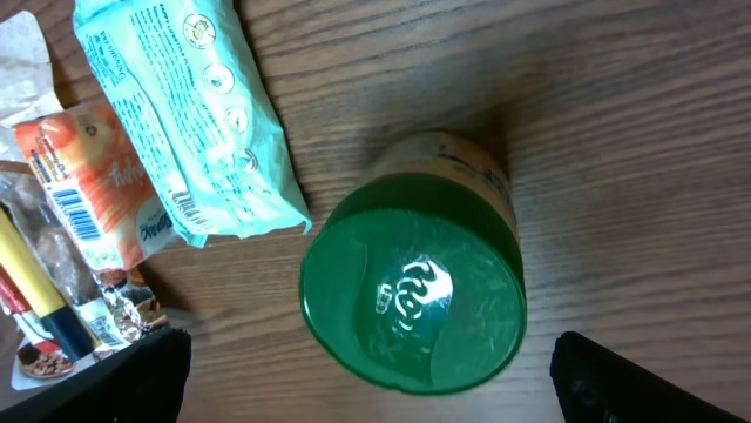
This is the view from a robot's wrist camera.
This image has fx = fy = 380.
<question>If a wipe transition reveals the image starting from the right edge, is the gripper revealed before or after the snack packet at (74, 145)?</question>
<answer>before</answer>
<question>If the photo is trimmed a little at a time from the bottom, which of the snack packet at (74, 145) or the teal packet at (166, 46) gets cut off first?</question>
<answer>the snack packet</answer>
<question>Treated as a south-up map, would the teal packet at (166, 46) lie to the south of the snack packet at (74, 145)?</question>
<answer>yes</answer>
